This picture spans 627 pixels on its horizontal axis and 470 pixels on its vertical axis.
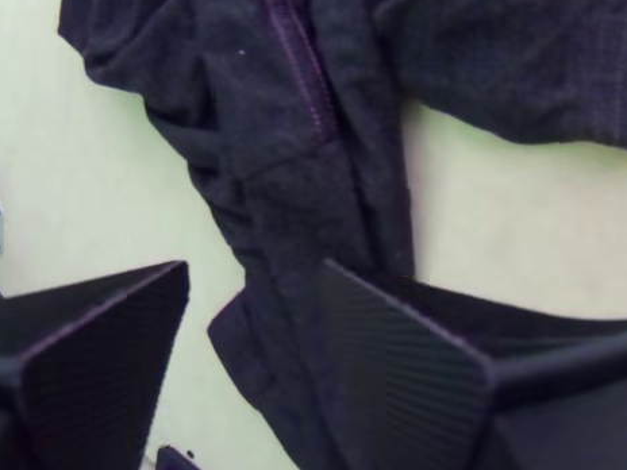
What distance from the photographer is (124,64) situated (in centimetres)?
18.7

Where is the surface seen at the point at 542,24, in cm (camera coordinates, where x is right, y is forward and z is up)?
(7.4, 12.1, 6.1)

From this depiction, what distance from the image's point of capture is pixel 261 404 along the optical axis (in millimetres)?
222

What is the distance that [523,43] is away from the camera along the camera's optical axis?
12.5 centimetres

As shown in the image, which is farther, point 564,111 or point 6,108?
point 6,108

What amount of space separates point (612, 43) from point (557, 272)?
80 millimetres

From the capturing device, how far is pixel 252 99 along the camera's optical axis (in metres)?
0.163

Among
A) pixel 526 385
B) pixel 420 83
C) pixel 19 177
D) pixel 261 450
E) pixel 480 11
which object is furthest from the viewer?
pixel 19 177

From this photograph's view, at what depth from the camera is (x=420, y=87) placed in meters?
0.149

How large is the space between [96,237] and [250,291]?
147 millimetres

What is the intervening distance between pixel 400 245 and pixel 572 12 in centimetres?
10.1

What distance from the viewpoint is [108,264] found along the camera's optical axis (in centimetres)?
29.0

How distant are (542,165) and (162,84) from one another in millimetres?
157

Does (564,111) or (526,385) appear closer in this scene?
(526,385)

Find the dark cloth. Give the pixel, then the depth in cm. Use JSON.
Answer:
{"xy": [285, 195], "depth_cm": 16.9}

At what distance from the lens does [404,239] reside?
17.1 cm

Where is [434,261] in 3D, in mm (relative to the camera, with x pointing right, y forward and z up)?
(47, 176, -11)

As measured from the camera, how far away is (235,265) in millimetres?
229
